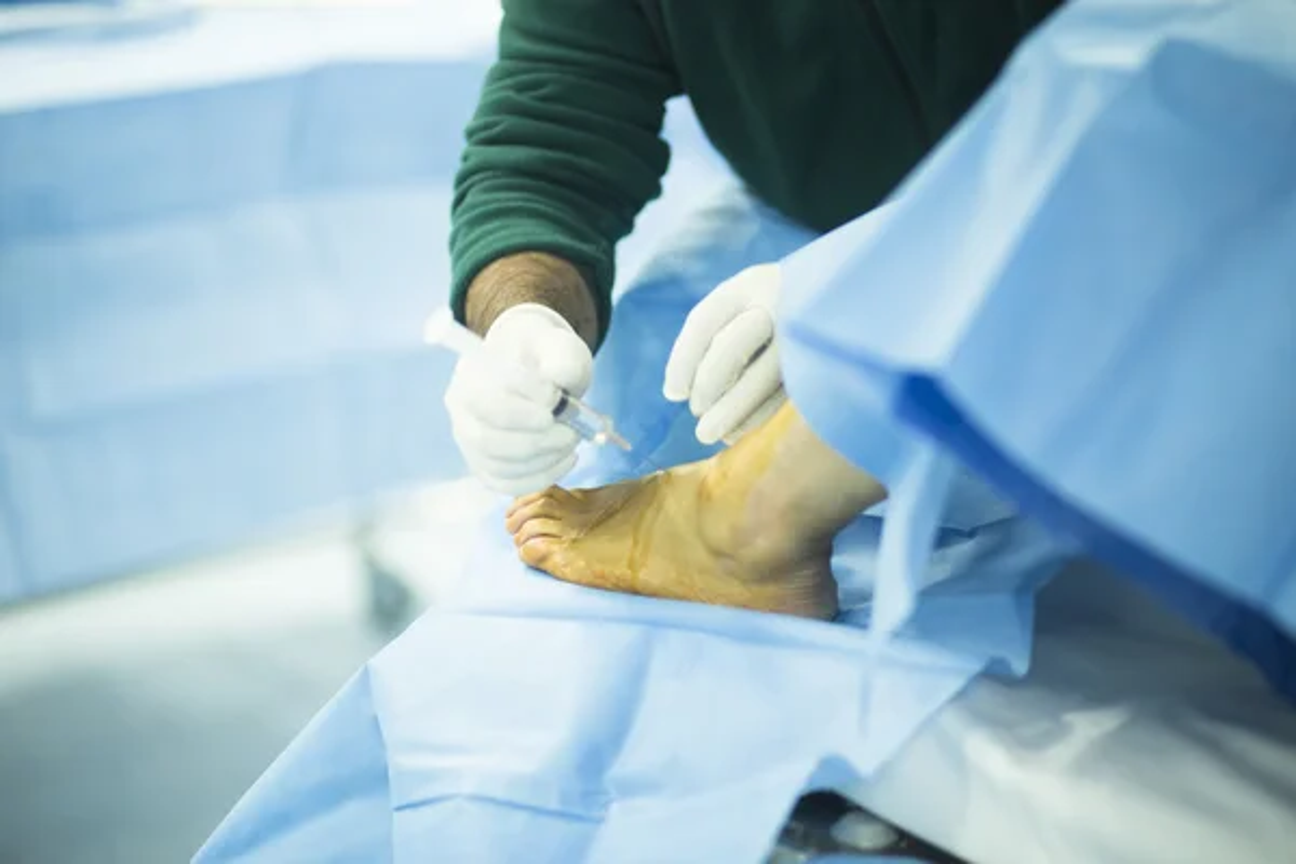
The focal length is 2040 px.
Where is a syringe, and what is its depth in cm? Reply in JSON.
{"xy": [564, 405], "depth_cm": 137.2}
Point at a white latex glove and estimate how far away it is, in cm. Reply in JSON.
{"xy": [519, 400], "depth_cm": 136.3}
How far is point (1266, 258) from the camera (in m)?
1.001
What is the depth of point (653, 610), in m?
1.298
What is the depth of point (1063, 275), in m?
1.009
